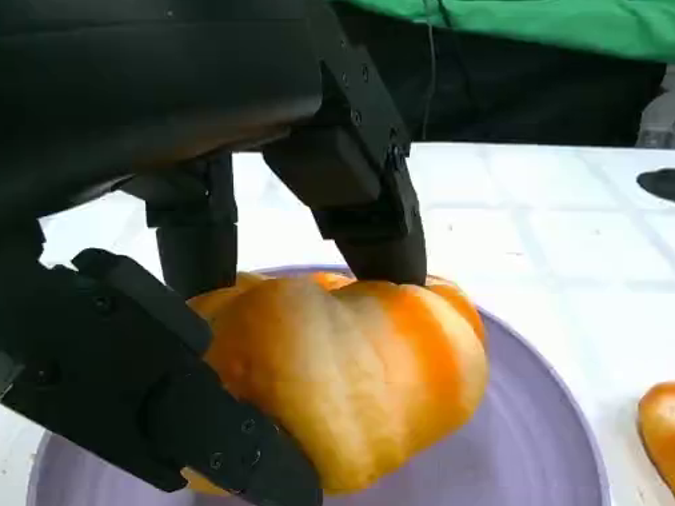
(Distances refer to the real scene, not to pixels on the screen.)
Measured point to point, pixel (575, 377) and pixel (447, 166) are 24.1 centimeters apart.
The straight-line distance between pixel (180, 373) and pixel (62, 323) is 2.2 centimeters.
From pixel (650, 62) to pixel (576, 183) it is 29.6 centimeters.
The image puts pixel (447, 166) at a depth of 44.9 centimeters.
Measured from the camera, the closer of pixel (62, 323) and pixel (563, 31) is pixel (62, 323).
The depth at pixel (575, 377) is 24.9 centimeters.
